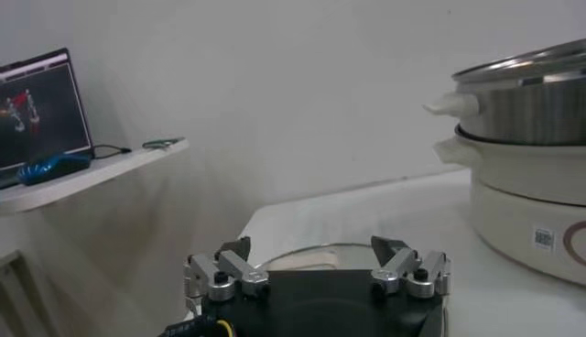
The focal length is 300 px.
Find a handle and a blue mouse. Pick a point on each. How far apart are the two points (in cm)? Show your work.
Handle: at (456, 104), depth ≈ 33.6 cm
Blue mouse: at (56, 167), depth ≈ 43.6 cm
Gap in the image plane ≈ 53.2 cm
Depth gap = 43.6 - 33.6 = 10.0 cm
Distance = √(gap in the image plane² + depth gap²) = √(53.2² + 10.0²) = 54.1 cm
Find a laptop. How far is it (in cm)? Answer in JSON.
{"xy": [43, 125], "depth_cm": 71.6}
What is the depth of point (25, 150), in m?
0.734
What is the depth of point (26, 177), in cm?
42.1
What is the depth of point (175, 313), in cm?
94.5
